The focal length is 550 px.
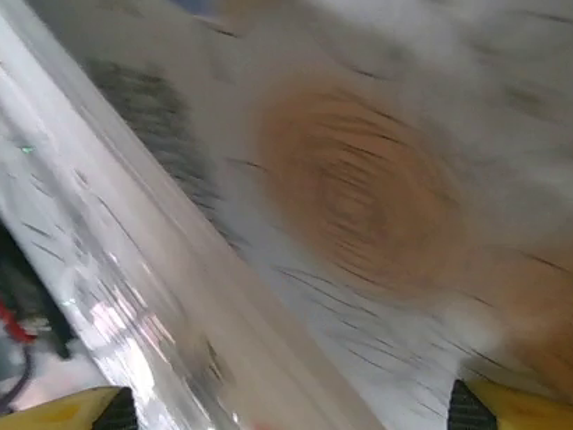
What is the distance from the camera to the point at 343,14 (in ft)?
0.229

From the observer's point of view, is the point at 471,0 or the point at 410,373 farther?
the point at 410,373

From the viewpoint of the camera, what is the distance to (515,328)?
3.12 inches

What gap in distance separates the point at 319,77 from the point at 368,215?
2.3 centimetres

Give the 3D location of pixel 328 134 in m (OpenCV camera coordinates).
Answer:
(0.006, -0.012, 0.083)

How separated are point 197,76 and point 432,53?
0.155 ft

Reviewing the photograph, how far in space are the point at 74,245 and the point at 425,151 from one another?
0.143m

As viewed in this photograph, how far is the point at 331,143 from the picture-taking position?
0.084m

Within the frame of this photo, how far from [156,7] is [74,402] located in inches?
2.63

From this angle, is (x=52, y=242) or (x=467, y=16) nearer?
(x=467, y=16)

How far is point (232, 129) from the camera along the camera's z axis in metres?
0.099

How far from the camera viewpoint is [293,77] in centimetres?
8.2

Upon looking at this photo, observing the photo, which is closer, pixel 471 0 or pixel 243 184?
pixel 471 0

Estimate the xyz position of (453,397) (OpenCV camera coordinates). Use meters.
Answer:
(0.028, 0.030, 0.091)

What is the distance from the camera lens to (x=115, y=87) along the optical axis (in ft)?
0.392

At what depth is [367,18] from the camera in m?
0.068

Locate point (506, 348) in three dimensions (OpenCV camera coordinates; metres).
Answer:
(0.033, 0.020, 0.082)

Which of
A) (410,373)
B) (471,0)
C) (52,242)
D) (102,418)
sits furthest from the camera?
(52,242)

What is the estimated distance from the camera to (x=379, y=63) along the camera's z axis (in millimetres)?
70

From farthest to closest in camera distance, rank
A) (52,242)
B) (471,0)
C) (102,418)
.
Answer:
1. (52,242)
2. (102,418)
3. (471,0)

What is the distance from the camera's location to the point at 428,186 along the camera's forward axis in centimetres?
7.6

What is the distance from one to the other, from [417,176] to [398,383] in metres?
0.049

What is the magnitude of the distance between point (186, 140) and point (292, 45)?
1.59 inches
